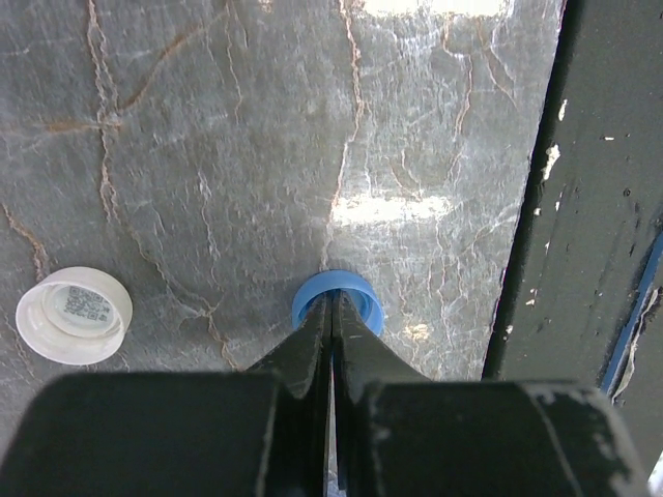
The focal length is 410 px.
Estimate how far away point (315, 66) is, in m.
0.118
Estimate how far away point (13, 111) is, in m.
0.110
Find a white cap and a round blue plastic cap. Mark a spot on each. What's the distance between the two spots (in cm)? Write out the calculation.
White cap: at (75, 316), depth ~ 13.6 cm
Round blue plastic cap: at (348, 282), depth ~ 14.4 cm
Gap in the image plane ~ 9.3 cm
Depth gap = 14.4 - 13.6 = 0.8 cm
Total distance = sqrt(gap in the image plane**2 + depth gap**2) = sqrt(9.3**2 + 0.8**2) = 9.3 cm
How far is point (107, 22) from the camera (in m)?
0.105
